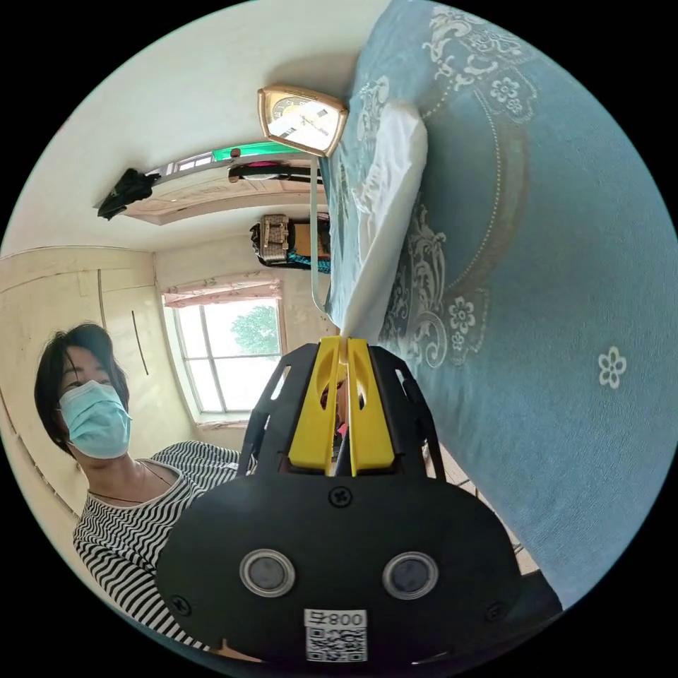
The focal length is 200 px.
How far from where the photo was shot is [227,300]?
11.639ft

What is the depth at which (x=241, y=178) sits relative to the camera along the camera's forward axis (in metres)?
1.07

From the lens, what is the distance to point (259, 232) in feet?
8.34

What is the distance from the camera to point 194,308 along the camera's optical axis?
3.79 metres

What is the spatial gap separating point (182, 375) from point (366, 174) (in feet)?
18.54

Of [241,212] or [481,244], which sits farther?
[241,212]

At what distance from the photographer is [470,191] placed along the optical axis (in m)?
0.18

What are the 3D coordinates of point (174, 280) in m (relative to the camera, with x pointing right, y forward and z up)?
(-3.636, 3.227, 1.360)

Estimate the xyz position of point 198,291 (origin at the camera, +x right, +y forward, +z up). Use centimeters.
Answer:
(-298.2, 337.3, 108.2)

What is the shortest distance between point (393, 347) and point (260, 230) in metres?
2.97

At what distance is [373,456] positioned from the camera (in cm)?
6.0

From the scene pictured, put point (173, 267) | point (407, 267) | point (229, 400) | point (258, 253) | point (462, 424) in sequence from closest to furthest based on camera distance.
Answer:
1. point (462, 424)
2. point (407, 267)
3. point (258, 253)
4. point (173, 267)
5. point (229, 400)

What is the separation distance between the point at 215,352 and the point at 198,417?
83.40 inches

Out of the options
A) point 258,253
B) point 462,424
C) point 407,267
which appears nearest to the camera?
point 462,424

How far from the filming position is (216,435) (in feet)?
14.56

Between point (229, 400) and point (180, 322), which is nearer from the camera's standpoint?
point (180, 322)

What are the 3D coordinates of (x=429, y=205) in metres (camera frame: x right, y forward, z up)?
(0.149, 0.271, 0.237)

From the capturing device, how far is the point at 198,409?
4.58m

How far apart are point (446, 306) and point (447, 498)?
0.29 m

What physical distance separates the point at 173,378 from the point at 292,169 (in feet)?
16.91

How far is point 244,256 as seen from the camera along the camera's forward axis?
3398 mm

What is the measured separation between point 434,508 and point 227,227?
152.10 inches
